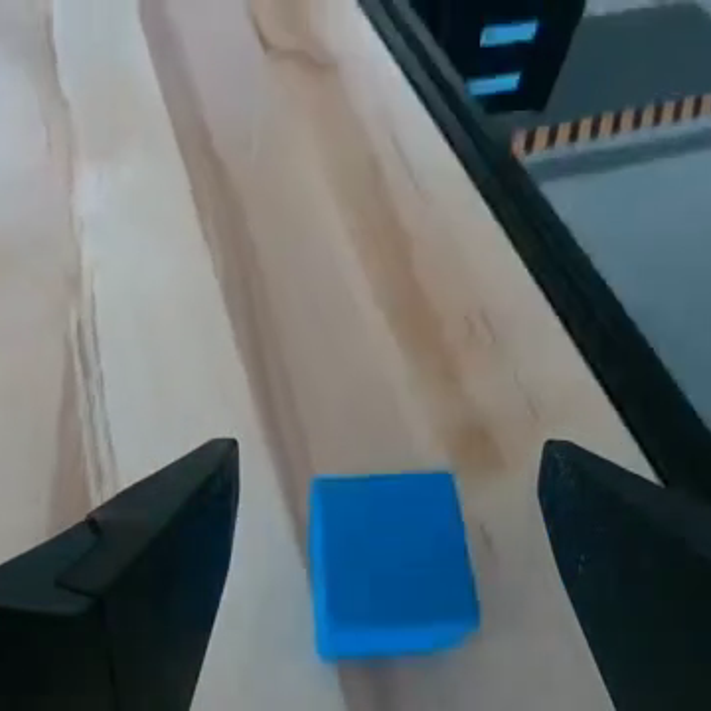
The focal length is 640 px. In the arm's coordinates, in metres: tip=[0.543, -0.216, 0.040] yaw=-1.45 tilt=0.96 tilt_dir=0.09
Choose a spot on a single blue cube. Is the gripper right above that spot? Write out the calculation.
Single blue cube: pixel (390, 563)
Going straight down, the gripper lands at: (391, 512)
Offset right in the picture ~ 0.000 m
Offset up in the picture ~ -0.010 m
Picture right, in the arm's axes = (cos(yaw), sin(yaw)) = (cos(-1.45), sin(-1.45)) = (0.121, -0.993)
Picture up, in the arm's axes = (-sin(yaw), cos(yaw)) = (0.993, 0.121)
Move = offset right * picture right + offset up * picture up = 0.000 * (0.121, -0.993) + (-0.010) * (0.993, 0.121) = (-0.010, -0.001) m
Goal = tip + move = (0.543, -0.216) + (-0.010, -0.001) = (0.533, -0.217) m
Length of the move = sqrt((-0.010)**2 + (-0.001)**2) = 0.010 m
Lined up (within 0.02 m)? 0.010 < 0.02, so yes
